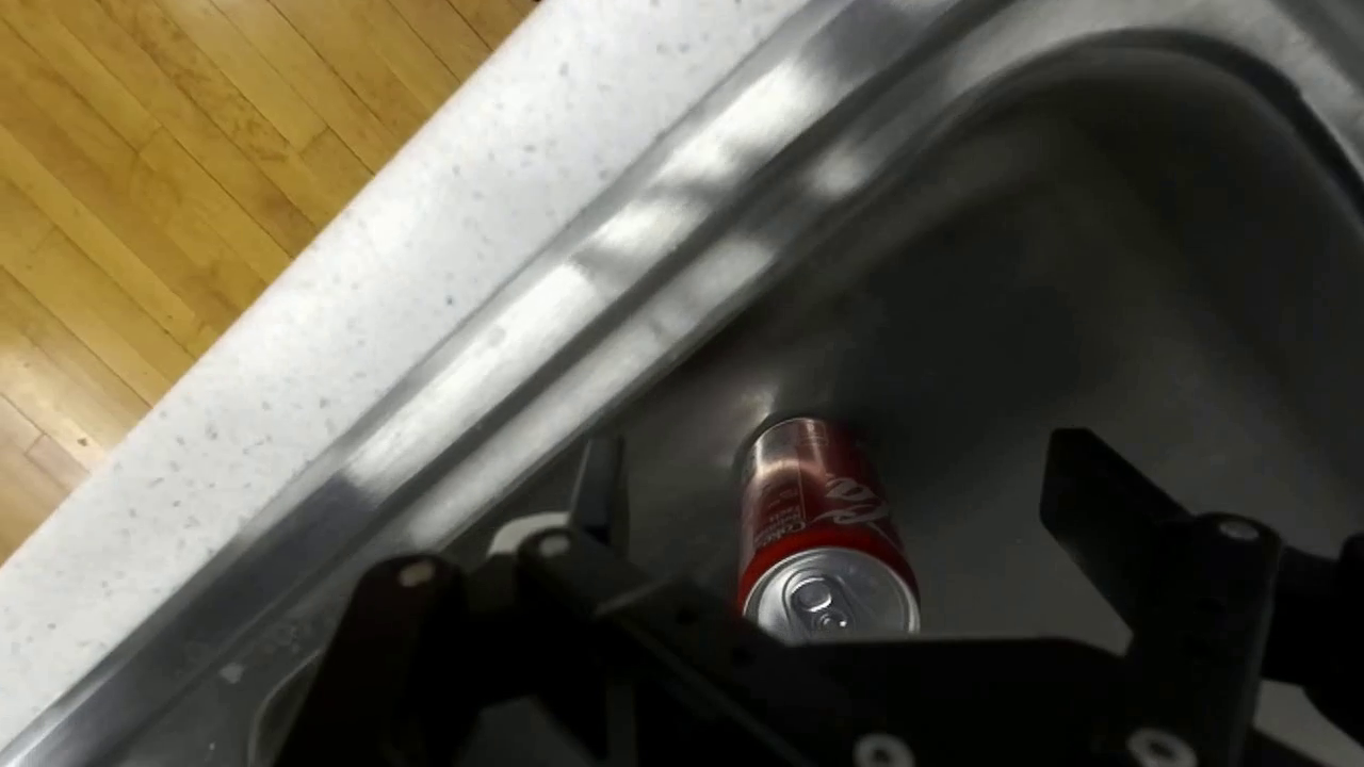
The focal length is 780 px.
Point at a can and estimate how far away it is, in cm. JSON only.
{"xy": [826, 576], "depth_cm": 23.3}
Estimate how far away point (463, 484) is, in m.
0.212
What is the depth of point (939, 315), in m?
0.310
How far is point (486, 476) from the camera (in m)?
0.211
